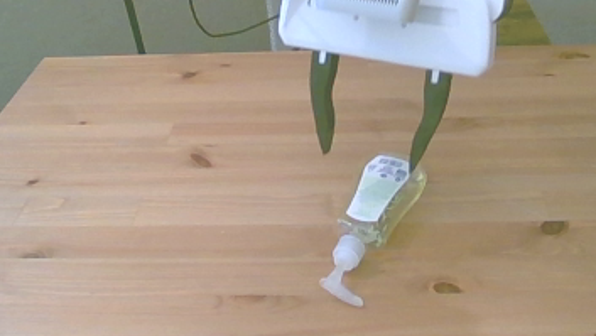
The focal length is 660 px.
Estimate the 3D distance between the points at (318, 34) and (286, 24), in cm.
3.4
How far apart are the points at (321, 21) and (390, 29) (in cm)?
6.7
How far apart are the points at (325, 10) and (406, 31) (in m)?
0.080
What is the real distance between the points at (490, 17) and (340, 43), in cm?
13.7
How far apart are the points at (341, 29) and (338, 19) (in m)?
0.010
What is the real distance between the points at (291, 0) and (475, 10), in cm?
17.2
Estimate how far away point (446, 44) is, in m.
0.573
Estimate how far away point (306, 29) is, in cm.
62.1
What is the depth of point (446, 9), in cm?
57.1
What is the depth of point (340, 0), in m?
0.607
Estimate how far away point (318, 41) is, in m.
0.621
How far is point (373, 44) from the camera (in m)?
0.598
